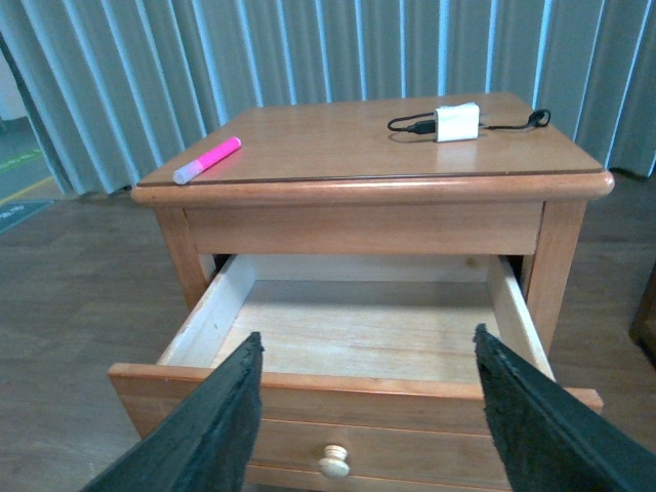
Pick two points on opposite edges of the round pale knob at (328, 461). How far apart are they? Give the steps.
True span ≈ 2.1 cm
Endpoints: (319, 461), (345, 461)
Apparent span = 345 - 319 = 26 px
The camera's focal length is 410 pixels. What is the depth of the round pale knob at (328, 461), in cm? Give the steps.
Distance = focal length · true span / apparent span = 410 · 2.1 / 26 = 33.1 cm
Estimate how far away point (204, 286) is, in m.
0.51
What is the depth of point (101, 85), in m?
1.65
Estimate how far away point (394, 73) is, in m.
1.46
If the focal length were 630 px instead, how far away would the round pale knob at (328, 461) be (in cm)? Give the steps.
Distance = focal length · true span / apparent span = 630 · 2.1 / 26 = 50.9 cm
